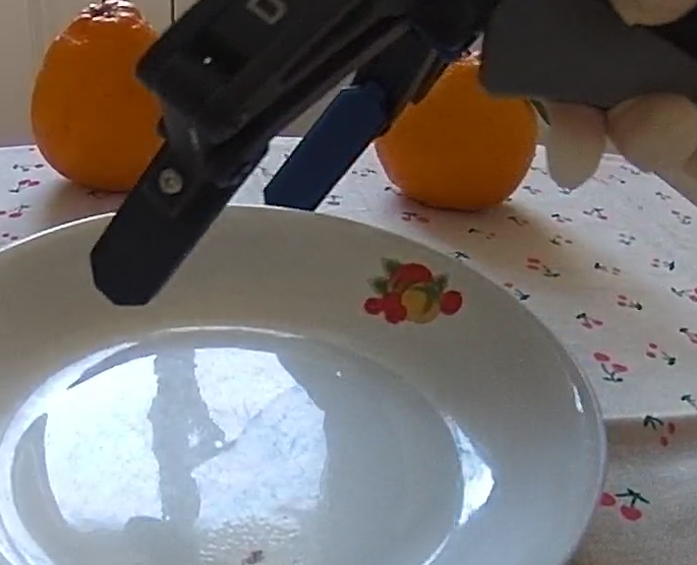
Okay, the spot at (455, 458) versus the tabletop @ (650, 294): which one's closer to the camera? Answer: The spot at (455, 458).
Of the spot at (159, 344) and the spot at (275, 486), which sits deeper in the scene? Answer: The spot at (159, 344).
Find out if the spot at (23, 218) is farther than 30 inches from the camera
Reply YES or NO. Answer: NO.
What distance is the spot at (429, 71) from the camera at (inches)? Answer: Roughly 9 inches.
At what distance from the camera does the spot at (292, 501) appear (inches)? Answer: Roughly 7 inches.
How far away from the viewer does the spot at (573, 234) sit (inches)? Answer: Roughly 15 inches.
